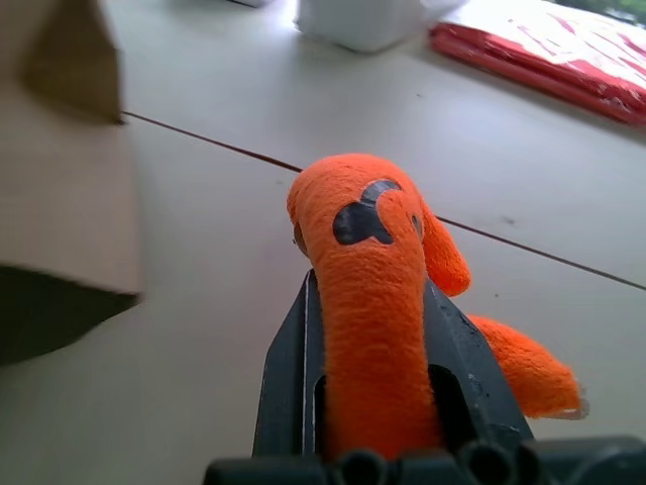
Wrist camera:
### So how far away from us is the surface at [525, 227] in this picture?
22.0 cm.

### Given the orange plush toy located at [377, 294] and the surface at [566, 56], return the one closer to the camera.
The orange plush toy located at [377, 294].

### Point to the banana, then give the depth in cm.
Banana not found.

### For the log: distance between the surface at [480, 94] and the surface at [433, 21]?
9.8 cm.

